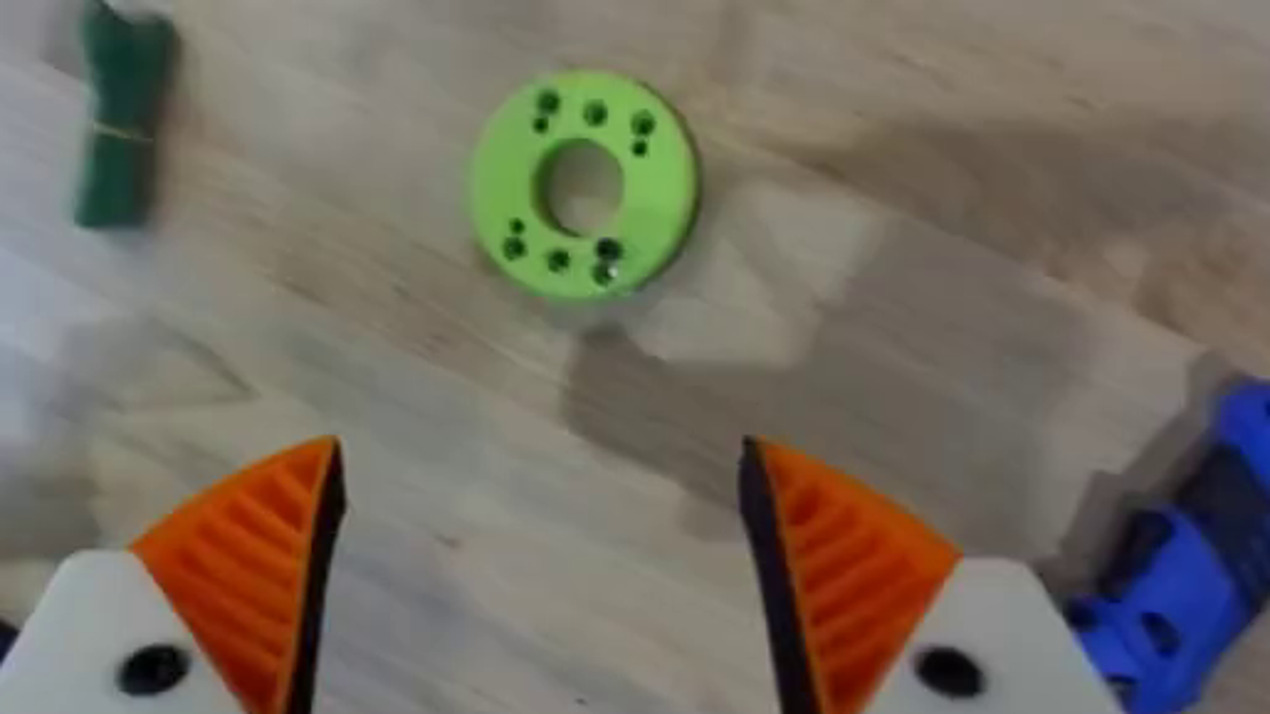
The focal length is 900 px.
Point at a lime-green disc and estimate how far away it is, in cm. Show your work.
Location: (581, 107)
Endpoints: (585, 72), (585, 302)
Size in the image = 302 - 72 = 230 px
True size ~ 8.7 cm
Distance = focal length * true size / size in the image = 900 * 8.7 / 230 = 34.0 cm
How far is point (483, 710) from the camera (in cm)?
43.6
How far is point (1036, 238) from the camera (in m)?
0.336
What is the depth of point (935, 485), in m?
0.364
